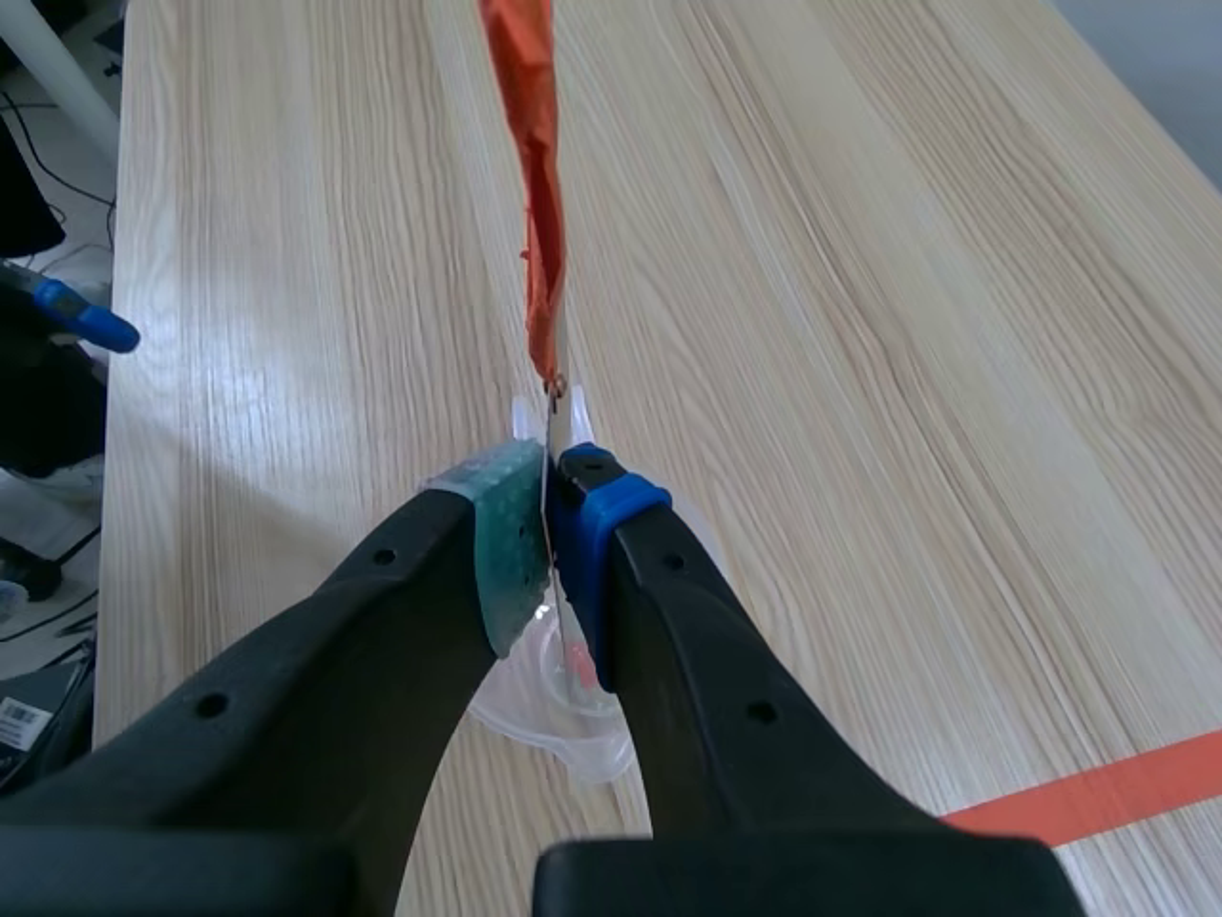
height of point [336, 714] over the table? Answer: It's 24.1 cm up.
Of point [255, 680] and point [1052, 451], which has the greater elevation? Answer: Point [255, 680] is higher.
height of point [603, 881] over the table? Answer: Its height is 26.5 cm.
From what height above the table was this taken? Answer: The camera is at 31.6 cm.
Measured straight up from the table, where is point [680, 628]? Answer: Its height is 23.9 cm.
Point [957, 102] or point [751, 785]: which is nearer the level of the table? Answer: It's point [957, 102].
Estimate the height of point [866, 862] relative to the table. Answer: Its height is 26.4 cm.
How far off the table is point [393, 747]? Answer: Its height is 22.7 cm.
